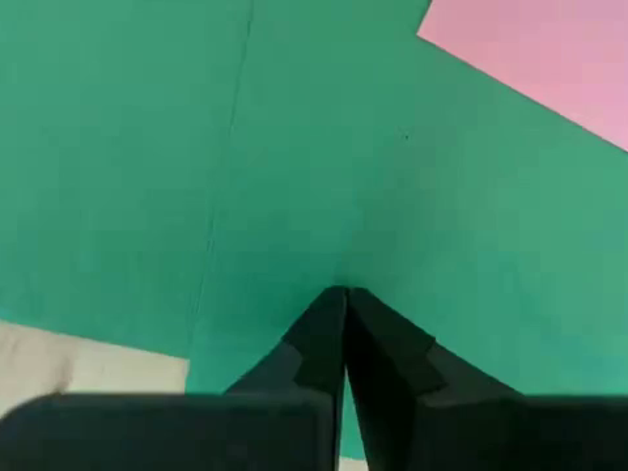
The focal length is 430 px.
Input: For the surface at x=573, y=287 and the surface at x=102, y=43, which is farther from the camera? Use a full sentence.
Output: Between the surface at x=573, y=287 and the surface at x=102, y=43, the one lying at greater depth is the surface at x=573, y=287.
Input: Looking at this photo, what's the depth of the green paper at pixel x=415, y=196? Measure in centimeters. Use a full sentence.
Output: The green paper at pixel x=415, y=196 is at a depth of 10.6 centimeters.
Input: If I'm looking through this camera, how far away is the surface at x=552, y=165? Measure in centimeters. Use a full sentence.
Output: The depth at the surface at x=552, y=165 is 10.7 centimeters.
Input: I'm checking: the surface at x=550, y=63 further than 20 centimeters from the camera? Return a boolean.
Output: False
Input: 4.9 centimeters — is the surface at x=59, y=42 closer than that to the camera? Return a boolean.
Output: False
